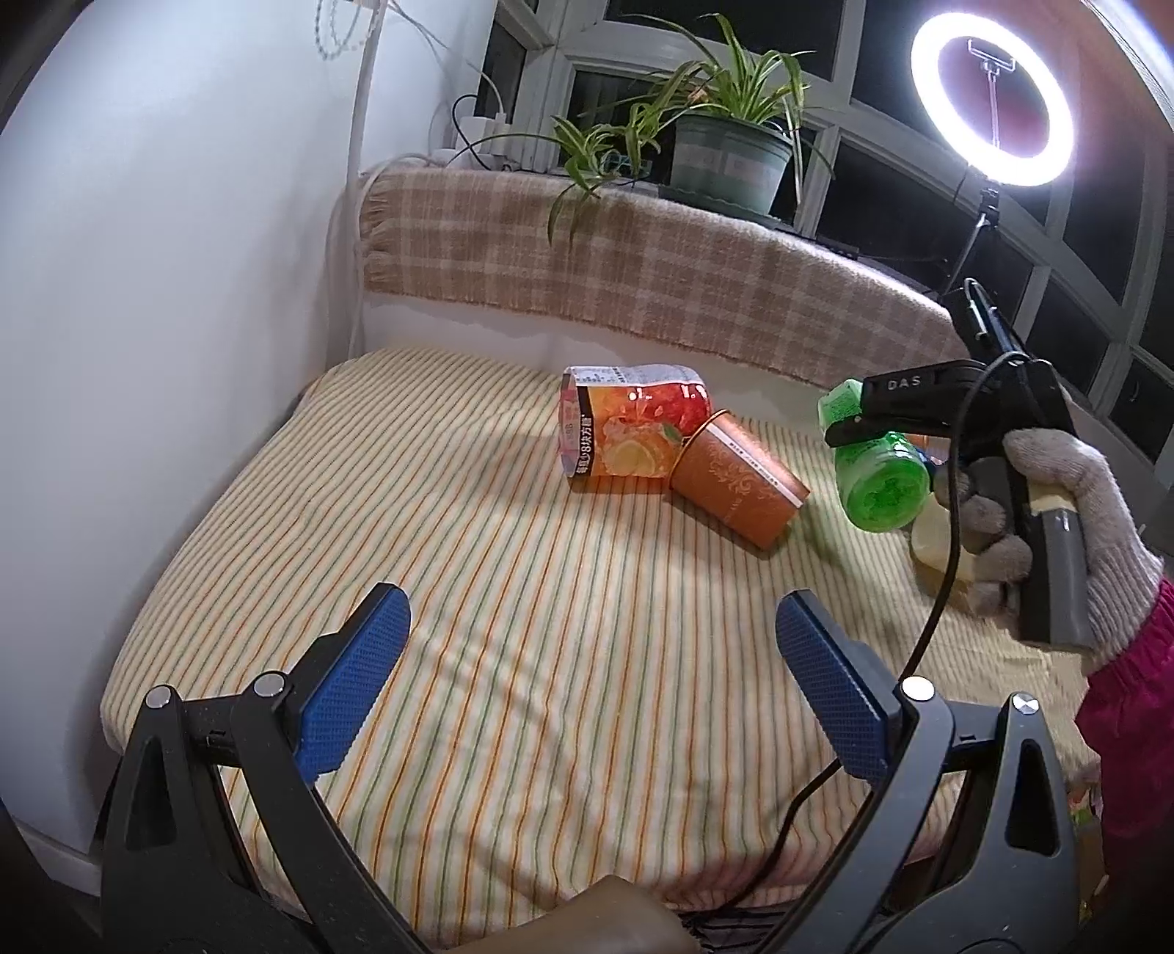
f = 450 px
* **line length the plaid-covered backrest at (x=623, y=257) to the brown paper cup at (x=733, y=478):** 228 mm
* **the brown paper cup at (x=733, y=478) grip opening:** 59 mm
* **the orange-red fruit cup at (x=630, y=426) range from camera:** 289 mm
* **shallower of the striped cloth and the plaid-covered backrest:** the striped cloth
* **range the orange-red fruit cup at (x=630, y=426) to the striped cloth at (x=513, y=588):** 125 mm
